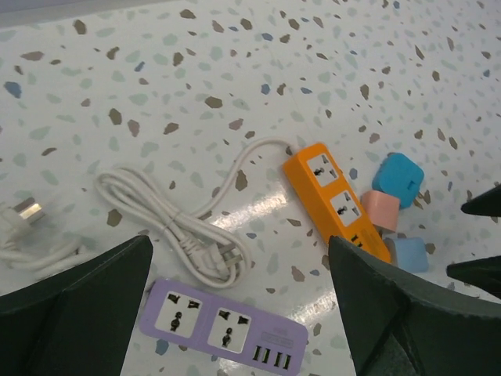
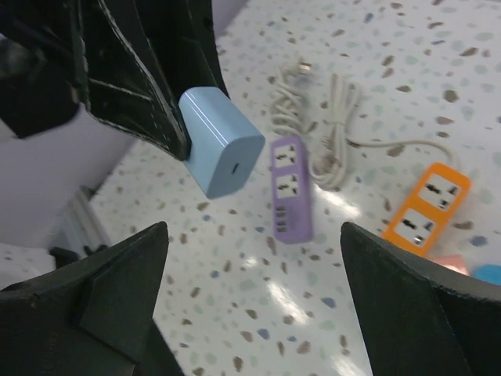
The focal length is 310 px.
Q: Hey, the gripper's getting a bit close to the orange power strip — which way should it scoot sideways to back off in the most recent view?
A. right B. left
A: B
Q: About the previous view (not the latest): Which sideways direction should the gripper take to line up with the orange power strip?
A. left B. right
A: B
